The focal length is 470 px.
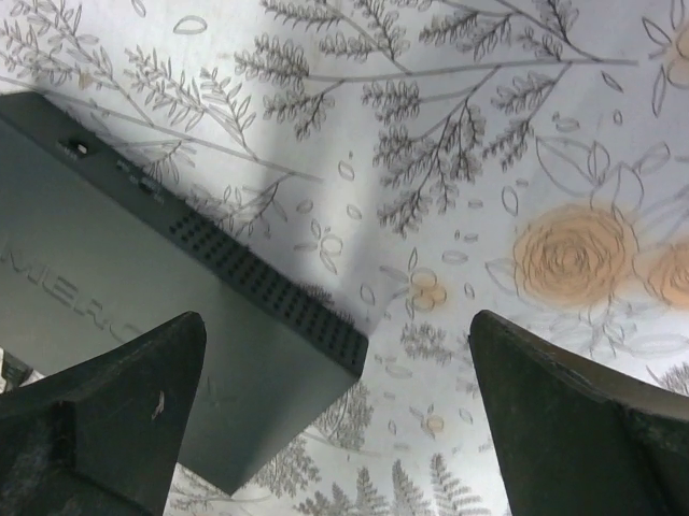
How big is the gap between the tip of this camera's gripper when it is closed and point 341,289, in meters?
0.035

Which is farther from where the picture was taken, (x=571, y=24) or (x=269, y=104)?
(x=269, y=104)

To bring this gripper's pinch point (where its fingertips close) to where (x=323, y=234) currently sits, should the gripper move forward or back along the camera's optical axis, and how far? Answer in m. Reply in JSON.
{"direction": "forward", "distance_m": 0.026}

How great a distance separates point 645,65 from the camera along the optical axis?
13.4cm

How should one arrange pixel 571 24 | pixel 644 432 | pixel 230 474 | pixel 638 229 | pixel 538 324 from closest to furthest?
pixel 644 432 → pixel 571 24 → pixel 638 229 → pixel 538 324 → pixel 230 474

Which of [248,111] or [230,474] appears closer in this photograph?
[248,111]

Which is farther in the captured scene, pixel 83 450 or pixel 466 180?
pixel 466 180

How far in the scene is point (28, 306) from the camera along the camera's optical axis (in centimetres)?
18.1

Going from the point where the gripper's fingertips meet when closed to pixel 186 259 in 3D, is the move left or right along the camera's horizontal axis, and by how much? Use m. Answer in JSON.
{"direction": "left", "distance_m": 0.052}

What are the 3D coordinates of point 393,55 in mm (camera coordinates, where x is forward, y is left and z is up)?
(145, -15, 63)

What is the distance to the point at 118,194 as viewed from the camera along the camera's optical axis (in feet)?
0.520

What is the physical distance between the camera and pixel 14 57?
16.5cm

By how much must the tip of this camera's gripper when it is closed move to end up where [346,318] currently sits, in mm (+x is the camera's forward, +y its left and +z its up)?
(40, -3, -5)

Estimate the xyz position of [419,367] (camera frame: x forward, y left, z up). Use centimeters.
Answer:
(19.4, -3.1, -4.5)

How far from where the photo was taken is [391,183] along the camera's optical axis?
162 mm

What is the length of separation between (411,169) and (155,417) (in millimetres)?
108

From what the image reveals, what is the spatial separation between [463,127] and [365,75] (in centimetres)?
3.5

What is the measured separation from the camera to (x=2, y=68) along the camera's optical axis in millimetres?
167

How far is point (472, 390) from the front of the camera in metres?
0.194

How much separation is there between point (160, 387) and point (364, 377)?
0.105 m

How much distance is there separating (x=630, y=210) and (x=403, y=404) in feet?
0.384

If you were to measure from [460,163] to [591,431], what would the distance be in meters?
0.099

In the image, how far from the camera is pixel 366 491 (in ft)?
0.762

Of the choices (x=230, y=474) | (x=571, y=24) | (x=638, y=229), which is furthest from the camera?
(x=230, y=474)

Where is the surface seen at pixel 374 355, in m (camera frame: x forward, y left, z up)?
(0.195, -0.012, -0.041)

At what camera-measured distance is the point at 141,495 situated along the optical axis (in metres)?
0.101

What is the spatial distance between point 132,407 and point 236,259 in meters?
0.083
